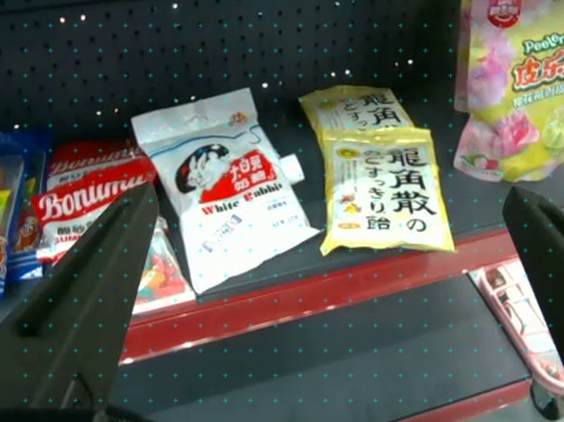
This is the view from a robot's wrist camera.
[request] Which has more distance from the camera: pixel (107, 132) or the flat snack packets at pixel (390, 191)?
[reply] pixel (107, 132)
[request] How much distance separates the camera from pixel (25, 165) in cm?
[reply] 51.3
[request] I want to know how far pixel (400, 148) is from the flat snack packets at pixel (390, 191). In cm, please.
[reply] 7.9
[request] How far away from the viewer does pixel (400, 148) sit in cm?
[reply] 53.0
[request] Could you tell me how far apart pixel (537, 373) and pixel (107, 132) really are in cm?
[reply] 77.0
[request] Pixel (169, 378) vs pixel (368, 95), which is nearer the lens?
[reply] pixel (368, 95)
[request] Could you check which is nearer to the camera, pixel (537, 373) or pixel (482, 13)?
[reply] pixel (482, 13)
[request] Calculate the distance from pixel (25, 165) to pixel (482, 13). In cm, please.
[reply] 50.6
